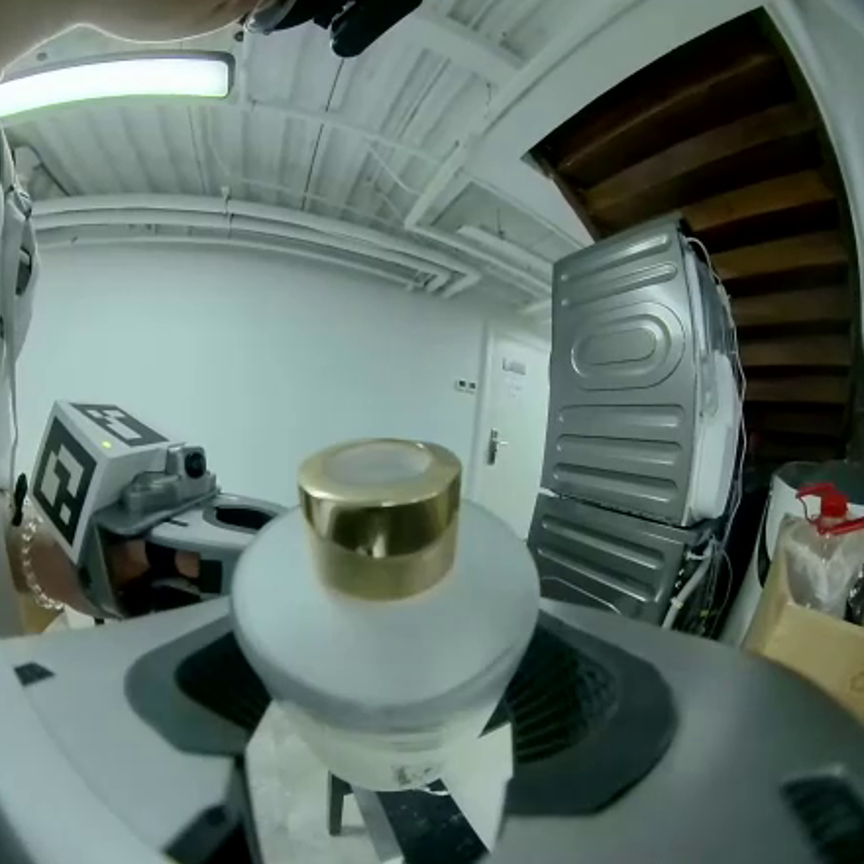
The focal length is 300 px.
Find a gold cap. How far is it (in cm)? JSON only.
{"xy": [379, 503], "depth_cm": 4.7}
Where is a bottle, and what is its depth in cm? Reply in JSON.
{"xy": [387, 601], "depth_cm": 5.5}
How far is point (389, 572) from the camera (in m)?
0.05
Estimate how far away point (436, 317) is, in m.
2.34
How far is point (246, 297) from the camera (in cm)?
178.3
